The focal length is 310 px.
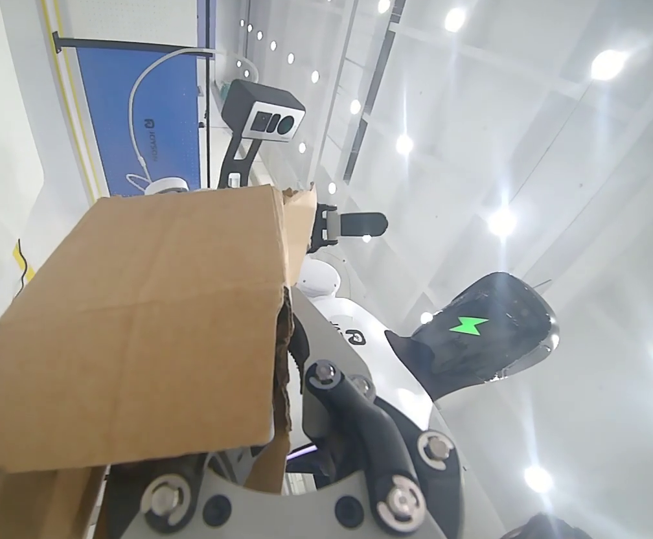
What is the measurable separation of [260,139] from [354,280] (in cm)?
592.0

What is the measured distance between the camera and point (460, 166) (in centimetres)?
458.9

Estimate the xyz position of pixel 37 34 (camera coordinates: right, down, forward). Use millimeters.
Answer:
(-1943, -1622, 1819)

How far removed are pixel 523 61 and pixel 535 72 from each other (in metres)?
0.20

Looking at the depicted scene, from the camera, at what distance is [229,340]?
70mm

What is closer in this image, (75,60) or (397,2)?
(75,60)

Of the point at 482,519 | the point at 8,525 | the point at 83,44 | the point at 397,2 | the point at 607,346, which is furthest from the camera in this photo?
the point at 397,2

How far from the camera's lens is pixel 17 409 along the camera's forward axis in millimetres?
55

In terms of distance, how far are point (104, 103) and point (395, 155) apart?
415.7cm

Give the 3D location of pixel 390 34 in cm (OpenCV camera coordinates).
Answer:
(98.9, -360.8, 501.0)

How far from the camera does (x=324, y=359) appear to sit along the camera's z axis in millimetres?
93

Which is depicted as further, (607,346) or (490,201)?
(490,201)

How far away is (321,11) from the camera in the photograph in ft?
18.52

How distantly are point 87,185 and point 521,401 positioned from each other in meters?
5.45

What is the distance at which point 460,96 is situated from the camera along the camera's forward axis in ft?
14.56

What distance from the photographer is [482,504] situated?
4.13 meters

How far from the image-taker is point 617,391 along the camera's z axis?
3.22 metres

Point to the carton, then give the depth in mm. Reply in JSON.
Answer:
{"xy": [143, 326], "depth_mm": 69}
